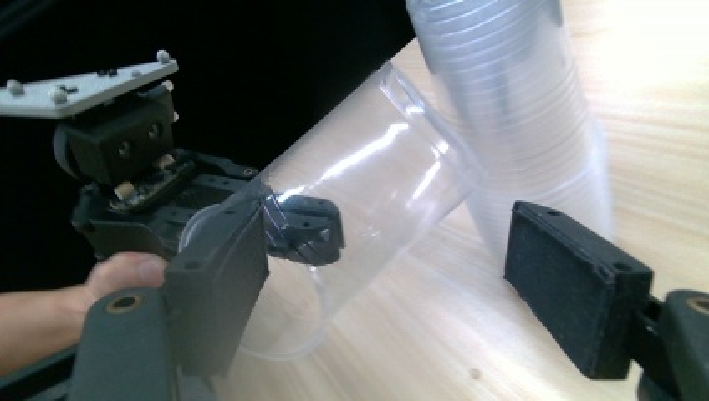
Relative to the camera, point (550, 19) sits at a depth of 13.1 centimetres.
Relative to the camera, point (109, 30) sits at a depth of 68.7 centimetres.
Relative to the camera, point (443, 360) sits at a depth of 22.2 centimetres.
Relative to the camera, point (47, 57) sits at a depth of 67.2 centimetres.
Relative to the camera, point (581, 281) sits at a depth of 7.3 centimetres.
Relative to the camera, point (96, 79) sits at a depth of 17.7 centimetres.
